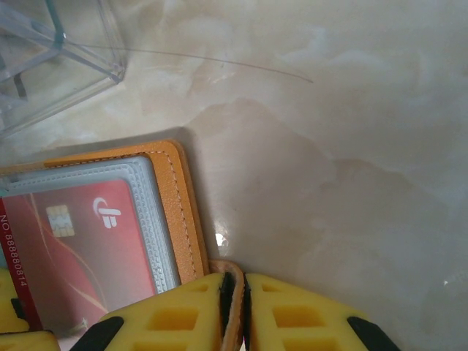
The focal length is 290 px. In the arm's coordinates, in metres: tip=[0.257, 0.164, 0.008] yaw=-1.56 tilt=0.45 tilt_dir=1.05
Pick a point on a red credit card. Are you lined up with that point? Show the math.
Red credit card: at (74, 246)
Where the gripper would land: (236, 287)
Offset right in the picture ~ -0.057 m
Offset up in the picture ~ 0.009 m
Picture right, in the arm's axes = (cos(yaw), sin(yaw)) = (cos(-1.56), sin(-1.56)) = (0.011, -1.000)
Picture up, in the arm's axes = (-sin(yaw), cos(yaw)) = (1.000, 0.011)
Move = offset right * picture right + offset up * picture up = -0.057 * (0.011, -1.000) + 0.009 * (1.000, 0.011) = (0.008, 0.057) m
Goal = tip + move = (0.257, 0.164) + (0.008, 0.057) = (0.265, 0.221) m
Length of the move = sqrt(0.008**2 + 0.057**2) = 0.058 m
Lined up (within 0.02 m)? 0.058 >= 0.02, so no
